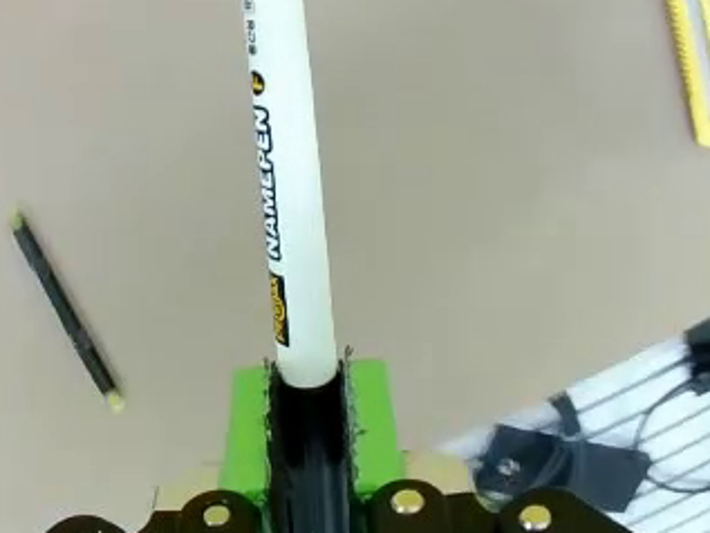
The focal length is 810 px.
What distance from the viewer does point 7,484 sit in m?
0.538

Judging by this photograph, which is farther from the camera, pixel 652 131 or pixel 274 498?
pixel 652 131

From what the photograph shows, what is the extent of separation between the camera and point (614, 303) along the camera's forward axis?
46.3cm

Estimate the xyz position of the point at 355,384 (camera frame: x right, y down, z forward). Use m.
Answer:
(0.000, 0.021, 0.144)

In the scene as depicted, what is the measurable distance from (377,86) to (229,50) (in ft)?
0.262

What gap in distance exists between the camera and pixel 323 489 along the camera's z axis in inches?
5.94

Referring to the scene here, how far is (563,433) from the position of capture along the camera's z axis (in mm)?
639

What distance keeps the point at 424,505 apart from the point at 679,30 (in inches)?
14.01

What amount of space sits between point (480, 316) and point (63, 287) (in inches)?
9.79

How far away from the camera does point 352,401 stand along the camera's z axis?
0.459ft

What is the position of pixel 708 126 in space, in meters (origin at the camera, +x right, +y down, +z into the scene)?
(0.195, -0.071, 0.410)

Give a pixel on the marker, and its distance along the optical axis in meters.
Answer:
[276,142], 0.128 meters

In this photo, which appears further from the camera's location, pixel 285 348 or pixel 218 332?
pixel 218 332

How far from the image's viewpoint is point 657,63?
0.405m

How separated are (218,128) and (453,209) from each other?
0.135 meters

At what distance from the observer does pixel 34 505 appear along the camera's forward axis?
0.544 meters

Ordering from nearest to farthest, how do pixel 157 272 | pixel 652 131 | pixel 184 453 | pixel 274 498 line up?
pixel 274 498
pixel 652 131
pixel 157 272
pixel 184 453

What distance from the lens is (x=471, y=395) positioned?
19.31 inches
